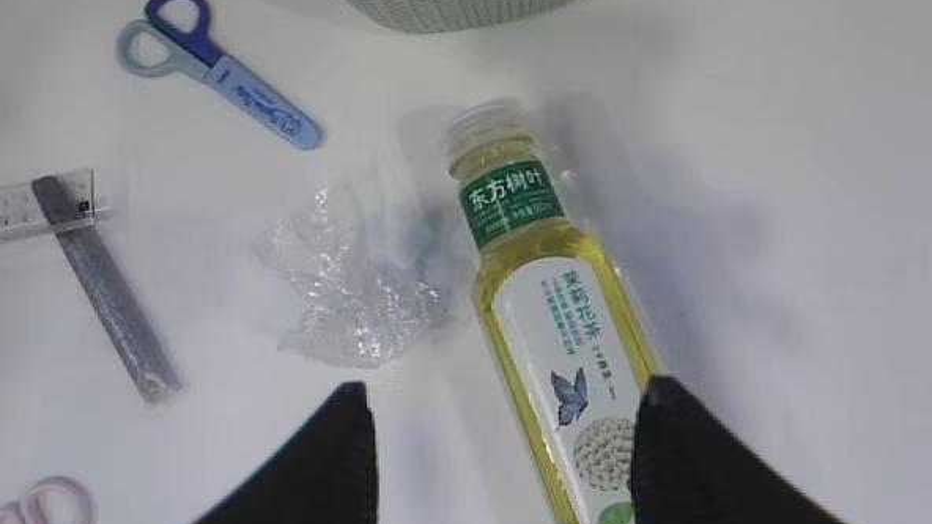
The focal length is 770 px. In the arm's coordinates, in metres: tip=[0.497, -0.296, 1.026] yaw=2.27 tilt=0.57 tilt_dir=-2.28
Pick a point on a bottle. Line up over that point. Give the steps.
Bottle: pixel (551, 364)
Going straight down, the gripper lands at: (537, 369)
Gap right in the picture: about 0.006 m
Gap up in the picture: about 0.002 m
Picture right, in the arm's axes = (cos(yaw), sin(yaw)) = (cos(2.27), sin(2.27)) = (-0.644, 0.765)
Picture up, in the arm's axes = (-sin(yaw), cos(yaw)) = (-0.765, -0.644)
Move = gap right * picture right + gap up * picture up = 0.006 * (-0.644, 0.765) + 0.002 * (-0.765, -0.644) = (-0.005, 0.003) m
Target = tip + move = (0.497, -0.296) + (-0.005, 0.003) = (0.492, -0.293) m
Length of the move = sqrt((-0.005)^2 + 0.003^2) = 0.006 m
Lined up before moving (within 0.02 m)? 0.006 < 0.02, so yes
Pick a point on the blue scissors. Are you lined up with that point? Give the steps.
Blue scissors: pixel (222, 68)
Going straight down, the gripper lands at: (537, 369)
Gap right in the picture: about -0.161 m
Gap up in the picture: about 0.150 m
Picture right, in the arm's axes = (cos(yaw), sin(yaw)) = (cos(2.27), sin(2.27)) = (-0.644, 0.765)
Picture up, in the arm's axes = (-sin(yaw), cos(yaw)) = (-0.765, -0.644)
Move = gap right * picture right + gap up * picture up = -0.161 * (-0.644, 0.765) + 0.150 * (-0.765, -0.644) = (-0.011, -0.220) m
Target = tip + move = (0.497, -0.296) + (-0.011, -0.220) = (0.486, -0.516) m
Length of the move = sqrt((-0.011)^2 + (-0.220)^2) = 0.220 m
Lined up (within 0.02 m)? 0.220 >= 0.02, so no
